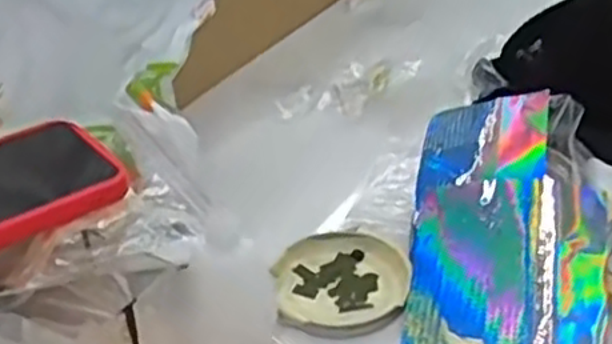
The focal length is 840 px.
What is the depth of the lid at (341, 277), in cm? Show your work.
Edges: (274, 283), (409, 283)
True size ~ 7.6 cm
Apparent size = 409 - 274 = 135 px
Depth = focal length * true size / apparent size = 840 * 7.6 / 135 = 47.3 cm
